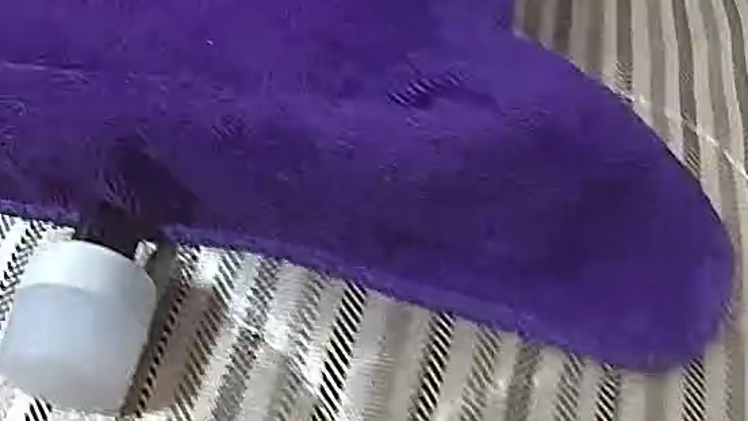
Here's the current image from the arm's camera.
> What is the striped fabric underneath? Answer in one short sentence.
The striped fabric is under the purple cloth and the white container.
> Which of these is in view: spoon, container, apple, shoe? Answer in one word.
Container
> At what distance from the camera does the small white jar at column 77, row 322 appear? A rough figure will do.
13 cm
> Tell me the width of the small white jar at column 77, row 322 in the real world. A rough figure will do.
2 cm
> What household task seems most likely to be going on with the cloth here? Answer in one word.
Folding
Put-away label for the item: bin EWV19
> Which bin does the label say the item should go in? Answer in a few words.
Bin EWV19
